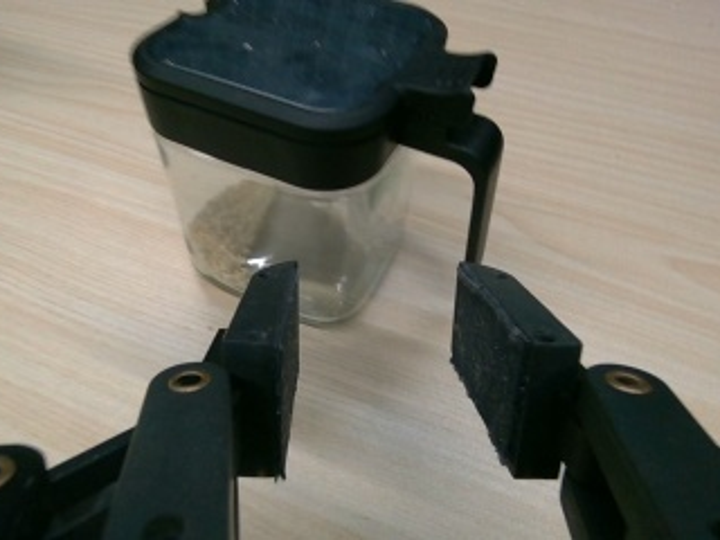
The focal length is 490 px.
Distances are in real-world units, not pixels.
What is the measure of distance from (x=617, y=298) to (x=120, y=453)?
18.9 centimetres

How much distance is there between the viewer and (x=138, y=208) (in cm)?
20.9

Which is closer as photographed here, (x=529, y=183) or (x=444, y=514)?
(x=444, y=514)

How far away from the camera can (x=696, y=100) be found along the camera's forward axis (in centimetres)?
29.8

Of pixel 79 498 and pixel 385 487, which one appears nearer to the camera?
pixel 79 498

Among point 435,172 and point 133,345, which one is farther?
point 435,172

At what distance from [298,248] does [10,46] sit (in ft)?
0.897

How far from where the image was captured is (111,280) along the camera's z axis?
184 mm

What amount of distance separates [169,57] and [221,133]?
0.024 metres

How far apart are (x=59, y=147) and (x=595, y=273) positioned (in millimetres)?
253

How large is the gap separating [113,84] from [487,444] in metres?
0.267

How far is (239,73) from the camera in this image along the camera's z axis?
12.0cm

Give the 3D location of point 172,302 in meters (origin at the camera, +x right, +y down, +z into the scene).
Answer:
(-0.070, 0.012, 0.180)

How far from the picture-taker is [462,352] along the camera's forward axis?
0.097 m

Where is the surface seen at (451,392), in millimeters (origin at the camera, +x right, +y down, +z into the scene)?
(30, 41, 165)

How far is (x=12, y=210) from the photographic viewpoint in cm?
20.3

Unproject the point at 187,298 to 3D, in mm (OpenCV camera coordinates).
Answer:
(-65, 11, 182)

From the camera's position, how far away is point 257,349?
6.9cm

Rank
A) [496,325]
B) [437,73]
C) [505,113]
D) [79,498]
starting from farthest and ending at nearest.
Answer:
[505,113] → [437,73] → [496,325] → [79,498]

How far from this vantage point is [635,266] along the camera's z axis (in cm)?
20.8

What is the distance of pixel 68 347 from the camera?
0.165m

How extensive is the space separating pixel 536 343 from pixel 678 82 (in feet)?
1.054

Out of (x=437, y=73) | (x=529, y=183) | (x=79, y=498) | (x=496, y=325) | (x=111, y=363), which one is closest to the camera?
(x=79, y=498)
